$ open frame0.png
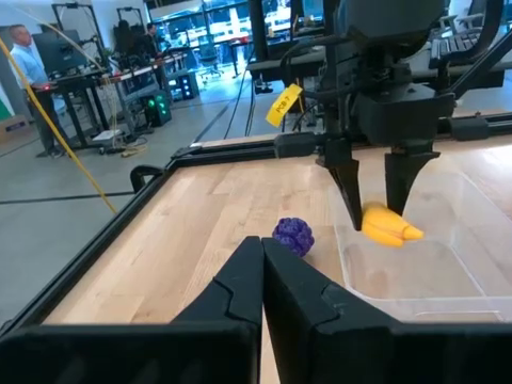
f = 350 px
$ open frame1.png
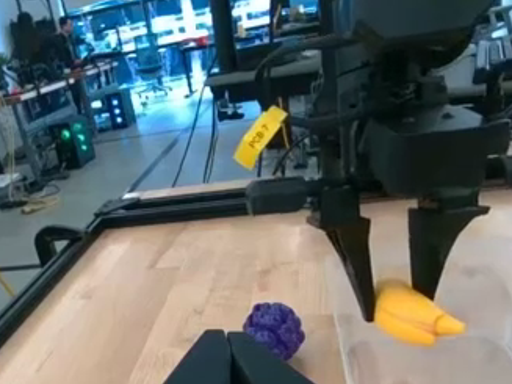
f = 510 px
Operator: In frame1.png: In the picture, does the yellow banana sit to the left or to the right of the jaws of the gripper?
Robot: right
